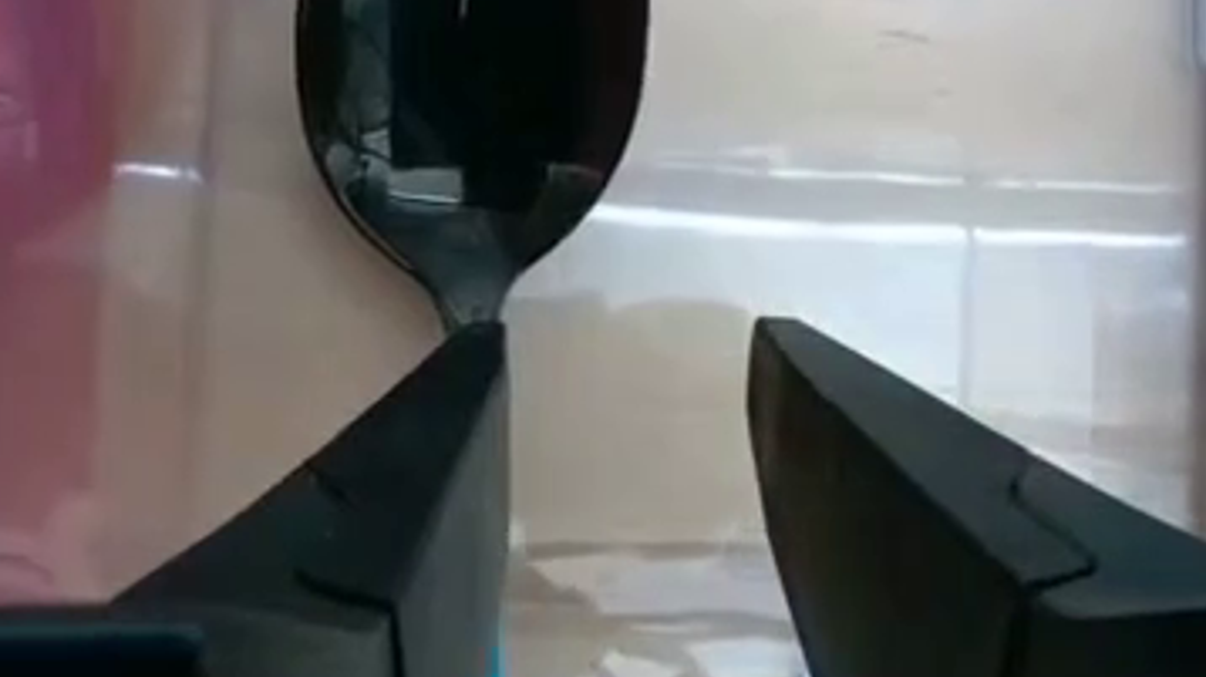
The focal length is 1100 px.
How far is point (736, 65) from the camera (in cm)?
15.7
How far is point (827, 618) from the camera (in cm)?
8.6
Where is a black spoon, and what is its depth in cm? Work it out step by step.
Position in the image: (473, 21)
Endpoints: (298, 16), (648, 16)
Span in pixels = 648 − 298 = 350 px
Actual span ≈ 4.4 cm
Distance from the camera = focal length × actual span ÷ span in pixels = 1100 × 4.4 ÷ 350 = 13.8 cm
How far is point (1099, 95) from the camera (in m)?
0.168
